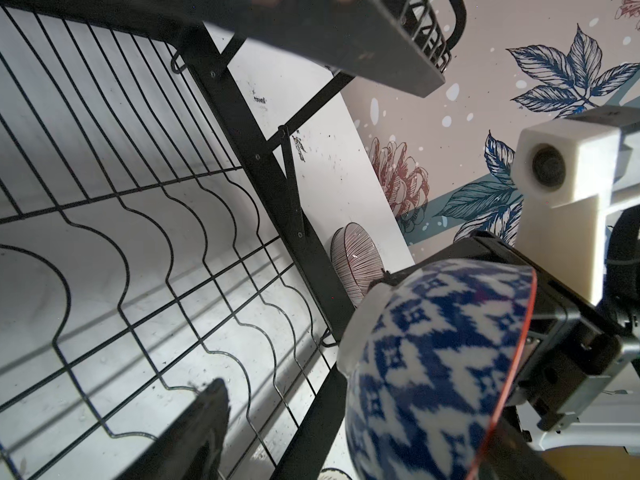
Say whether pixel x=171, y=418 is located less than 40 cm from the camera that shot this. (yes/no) Yes.
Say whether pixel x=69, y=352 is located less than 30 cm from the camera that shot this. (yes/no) Yes.
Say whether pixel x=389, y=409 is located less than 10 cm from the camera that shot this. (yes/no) Yes.
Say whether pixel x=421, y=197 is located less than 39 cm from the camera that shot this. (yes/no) No.
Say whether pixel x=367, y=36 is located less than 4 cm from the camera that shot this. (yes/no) No.
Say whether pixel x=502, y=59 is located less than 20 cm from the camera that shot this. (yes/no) No.
